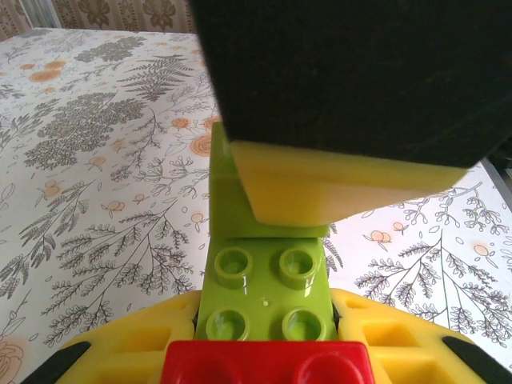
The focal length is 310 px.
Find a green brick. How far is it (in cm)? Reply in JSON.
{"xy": [268, 292], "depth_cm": 7.5}
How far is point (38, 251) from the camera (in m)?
0.213
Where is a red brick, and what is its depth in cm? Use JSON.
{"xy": [268, 364], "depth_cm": 5.2}
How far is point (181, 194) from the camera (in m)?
0.256
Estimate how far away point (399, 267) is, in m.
0.204
